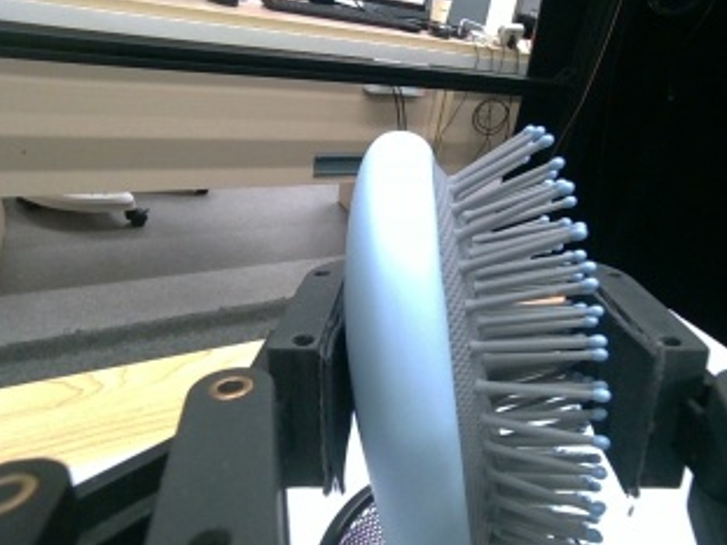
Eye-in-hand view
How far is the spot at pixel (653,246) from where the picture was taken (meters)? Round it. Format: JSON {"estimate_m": 1.3}
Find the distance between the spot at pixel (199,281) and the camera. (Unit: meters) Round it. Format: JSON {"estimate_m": 1.5}
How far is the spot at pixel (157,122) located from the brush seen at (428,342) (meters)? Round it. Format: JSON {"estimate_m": 1.3}
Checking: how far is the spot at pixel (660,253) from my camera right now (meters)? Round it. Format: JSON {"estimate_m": 1.3}
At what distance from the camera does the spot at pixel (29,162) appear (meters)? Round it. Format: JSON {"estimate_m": 1.1}
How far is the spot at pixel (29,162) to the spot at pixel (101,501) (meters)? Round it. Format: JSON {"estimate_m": 1.3}
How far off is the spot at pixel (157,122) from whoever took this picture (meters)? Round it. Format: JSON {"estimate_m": 1.2}
